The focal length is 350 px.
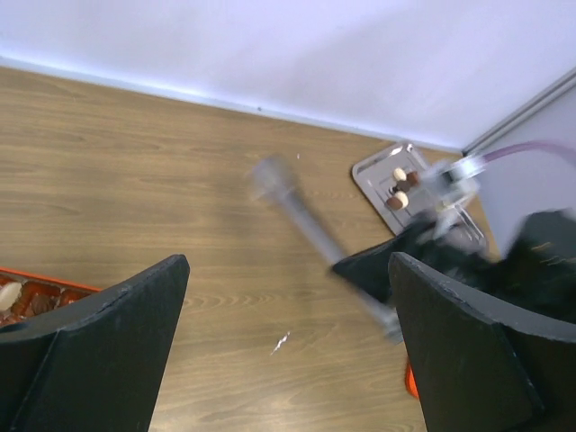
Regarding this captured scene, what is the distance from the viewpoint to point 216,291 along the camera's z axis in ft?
1.86

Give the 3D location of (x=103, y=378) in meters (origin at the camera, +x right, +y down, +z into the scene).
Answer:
(-0.046, 0.039, 0.084)

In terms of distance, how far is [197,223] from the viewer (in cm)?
60.2

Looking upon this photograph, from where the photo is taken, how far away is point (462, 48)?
0.71 meters

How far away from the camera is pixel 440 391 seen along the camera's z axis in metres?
0.10

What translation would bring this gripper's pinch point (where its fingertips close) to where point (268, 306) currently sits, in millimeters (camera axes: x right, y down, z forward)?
(-36, 130, 441)

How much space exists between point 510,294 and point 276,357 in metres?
0.37

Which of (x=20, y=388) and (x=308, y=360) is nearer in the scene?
(x=20, y=388)

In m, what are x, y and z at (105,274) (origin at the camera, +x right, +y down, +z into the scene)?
(-0.271, 0.082, 0.511)

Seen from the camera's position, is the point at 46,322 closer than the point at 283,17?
Yes

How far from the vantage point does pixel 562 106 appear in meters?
0.84

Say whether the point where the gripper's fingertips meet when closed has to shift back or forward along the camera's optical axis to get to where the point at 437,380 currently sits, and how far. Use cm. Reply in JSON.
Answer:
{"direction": "back", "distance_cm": 4.9}

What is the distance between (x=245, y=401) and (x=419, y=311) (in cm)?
47.8

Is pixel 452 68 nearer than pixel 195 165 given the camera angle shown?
No

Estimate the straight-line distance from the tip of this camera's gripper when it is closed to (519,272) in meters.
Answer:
0.23

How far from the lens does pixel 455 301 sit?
0.295ft

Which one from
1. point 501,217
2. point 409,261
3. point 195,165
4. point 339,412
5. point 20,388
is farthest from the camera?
point 501,217

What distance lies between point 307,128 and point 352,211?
221 mm

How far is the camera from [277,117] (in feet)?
2.59

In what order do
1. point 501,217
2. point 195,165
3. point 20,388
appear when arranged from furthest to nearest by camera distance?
point 501,217, point 195,165, point 20,388

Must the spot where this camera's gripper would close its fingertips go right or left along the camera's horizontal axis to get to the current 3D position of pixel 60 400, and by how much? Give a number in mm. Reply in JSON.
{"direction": "left", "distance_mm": 45}

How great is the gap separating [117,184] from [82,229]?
0.304 ft

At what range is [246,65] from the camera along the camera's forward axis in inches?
26.69

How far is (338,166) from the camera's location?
2.624 ft

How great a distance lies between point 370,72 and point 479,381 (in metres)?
0.75

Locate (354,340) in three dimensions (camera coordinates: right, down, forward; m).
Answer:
(0.113, 0.218, 0.628)

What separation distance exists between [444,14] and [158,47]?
51.7 cm
